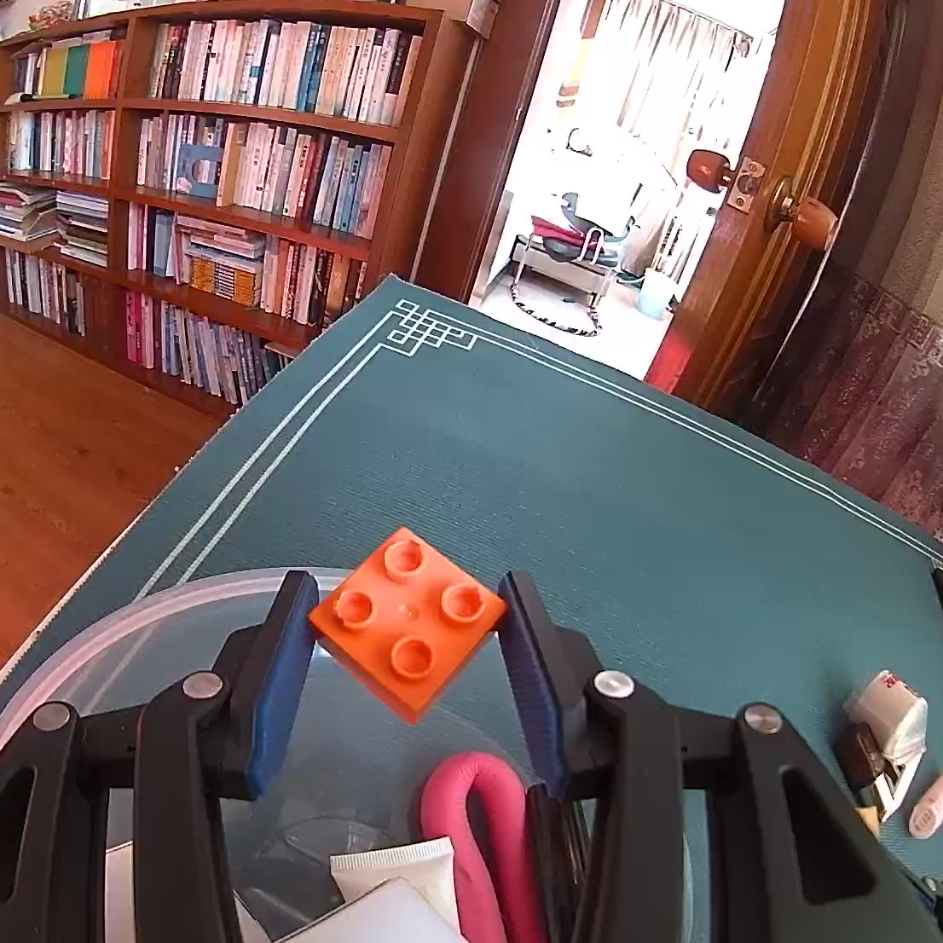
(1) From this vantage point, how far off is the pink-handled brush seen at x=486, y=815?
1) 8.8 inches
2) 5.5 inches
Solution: 2
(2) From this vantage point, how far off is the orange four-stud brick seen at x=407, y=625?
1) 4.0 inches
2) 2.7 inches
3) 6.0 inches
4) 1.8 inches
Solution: 1
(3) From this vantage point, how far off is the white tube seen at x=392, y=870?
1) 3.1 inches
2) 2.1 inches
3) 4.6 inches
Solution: 3
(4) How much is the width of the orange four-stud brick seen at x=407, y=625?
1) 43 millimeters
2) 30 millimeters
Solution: 2
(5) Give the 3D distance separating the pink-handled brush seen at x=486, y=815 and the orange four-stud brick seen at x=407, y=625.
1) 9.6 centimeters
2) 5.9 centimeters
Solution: 1
